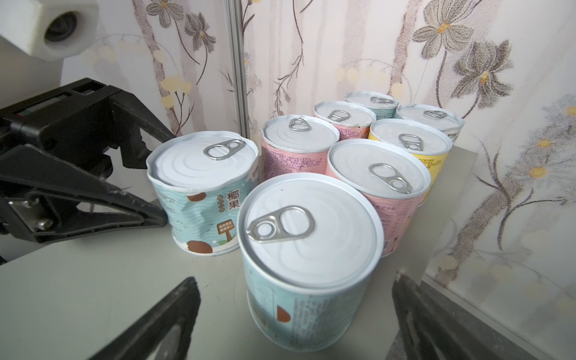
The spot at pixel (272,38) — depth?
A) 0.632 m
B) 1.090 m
A
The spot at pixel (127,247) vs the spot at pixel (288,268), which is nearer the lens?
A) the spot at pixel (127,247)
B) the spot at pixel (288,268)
B
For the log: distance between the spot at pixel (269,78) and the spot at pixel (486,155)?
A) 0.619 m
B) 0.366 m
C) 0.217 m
A
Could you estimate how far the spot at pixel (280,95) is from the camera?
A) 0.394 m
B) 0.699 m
B
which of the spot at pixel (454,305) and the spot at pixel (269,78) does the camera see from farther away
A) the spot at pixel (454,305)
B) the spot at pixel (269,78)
B
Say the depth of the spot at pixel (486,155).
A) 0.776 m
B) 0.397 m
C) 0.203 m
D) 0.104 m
B
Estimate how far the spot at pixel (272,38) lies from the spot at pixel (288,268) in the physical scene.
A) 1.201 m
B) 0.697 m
B
